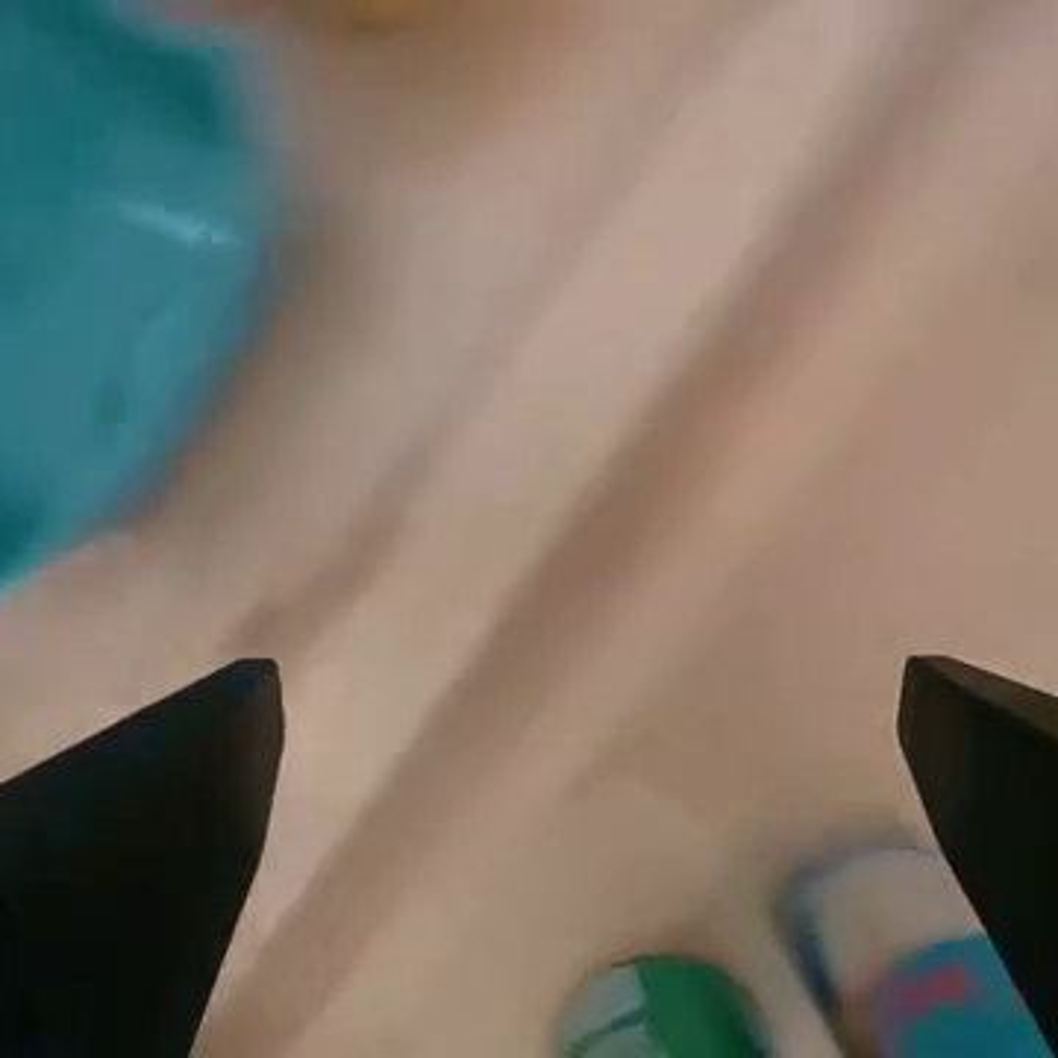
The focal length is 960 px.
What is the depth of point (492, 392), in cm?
26.6
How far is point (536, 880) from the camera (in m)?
0.279
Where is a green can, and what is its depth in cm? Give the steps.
Pixel: (659, 1009)
Edge pixels: (571, 1006), (750, 1006)
Size in pixels = 750 - 571 = 179 px
True size ≈ 5.0 cm
Distance from the camera = focal length × true size / size in pixels = 960 × 5.0 / 179 = 26.8 cm
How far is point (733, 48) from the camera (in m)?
0.256
